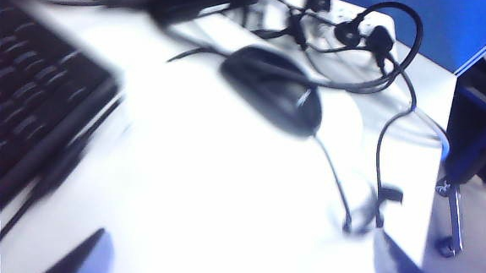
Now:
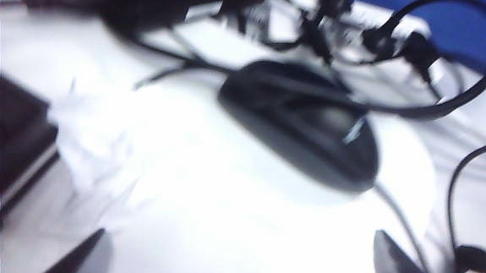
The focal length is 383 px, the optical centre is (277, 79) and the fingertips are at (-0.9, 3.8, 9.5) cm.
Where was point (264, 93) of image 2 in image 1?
[247, 70]
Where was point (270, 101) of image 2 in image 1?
[250, 76]
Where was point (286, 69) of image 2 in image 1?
[266, 55]
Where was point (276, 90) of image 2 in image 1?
[254, 69]
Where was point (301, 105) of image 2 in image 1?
[269, 80]
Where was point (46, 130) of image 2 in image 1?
[112, 87]
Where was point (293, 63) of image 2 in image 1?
[272, 51]
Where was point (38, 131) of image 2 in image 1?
[108, 86]
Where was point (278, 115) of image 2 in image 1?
[255, 85]
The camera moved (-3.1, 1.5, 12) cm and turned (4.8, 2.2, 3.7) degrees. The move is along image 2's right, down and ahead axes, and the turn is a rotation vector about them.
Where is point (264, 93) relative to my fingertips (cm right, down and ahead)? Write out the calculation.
Same point in image 1: (247, 70)
Lens distortion: small
With the camera's turn undone = (247, 70) rotated by (-4.8, -2.2, -3.7) degrees = (233, 105)
Parallax in x = 233 − 264 = -31 px
Pixels from centre = 233 − 277 = -44 px
Depth = (focal length × move right − pixels from centre × move ahead) ÷ parallax = (383 × (-3.1) − (-44) × 12) ÷ (-31) = (-1187.3 − (-528)) ÷ (-31) = -659.3 ÷ (-31) = 21.3 cm
Right of the camera = (x − centre x) × depth ÷ focal length = (264 − 277) × 21.3 ÷ 383 = -0.7 cm
Down from the camera = (y − centre y) × depth ÷ focal length = (93 − 79) × 21.3 ÷ 383 = 0.8 cm
Offset = (right, down, depth) − fingertips = (-0.7, 0.8, 21.3) − (-0.9, 3.8, 9.5) = (0.2, -3.0, 11.8) cm
Would closing now pinch that exact spot? no
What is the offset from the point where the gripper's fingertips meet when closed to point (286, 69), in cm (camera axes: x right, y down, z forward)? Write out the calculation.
Same point in image 1: (266, 55)
Lens distortion: small
With the camera's turn undone = (266, 55) rotated by (-4.8, -2.2, -3.7) degrees = (251, 88)
Parallax in x = 251 − 286 = -35 px
Pixels from centre = 251 − 277 = -26 px
Depth = (focal length × move right − pixels from centre × move ahead) ÷ parallax = (383 × (-3.1) − (-26) × 12) ÷ (-35) = (-1187.3 − (-312)) ÷ (-35) = -875.3 ÷ (-35) = 25.0 cm
Right of the camera = (x − centre x) × depth ÷ focal length = (286 − 277) × 25.0 ÷ 383 = 0.6 cm
Down from the camera = (y − centre y) × depth ÷ focal length = (69 − 79) × 25.0 ÷ 383 = -0.7 cm
Offset = (right, down, depth) − fingertips = (0.6, -0.7, 25.0) − (-0.9, 3.8, 9.5) = (1.5, -4.5, 15.5) cm
Would closing now pinch that exact spot? no
